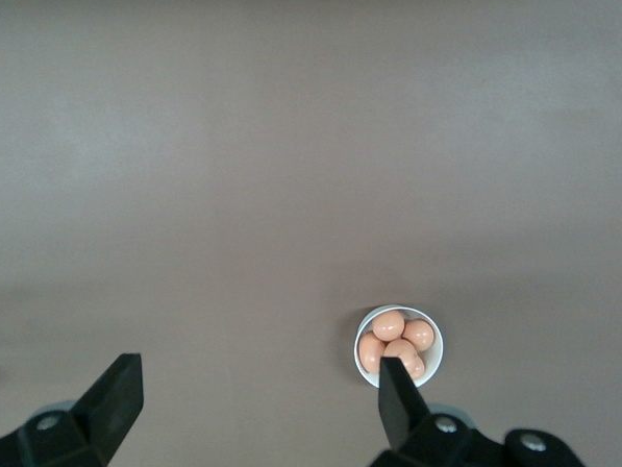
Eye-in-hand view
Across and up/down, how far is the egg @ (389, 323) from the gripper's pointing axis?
The alignment correction needed for the egg @ (389, 323) in the tool frame is 14.0 cm to the right and 11.6 cm down.
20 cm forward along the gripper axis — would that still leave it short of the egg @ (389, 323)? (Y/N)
Y
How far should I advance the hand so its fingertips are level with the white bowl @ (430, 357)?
About 35.3 cm, forward only.
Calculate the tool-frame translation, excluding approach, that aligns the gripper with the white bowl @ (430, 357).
It's 20.1 cm to the right and 16.7 cm down.
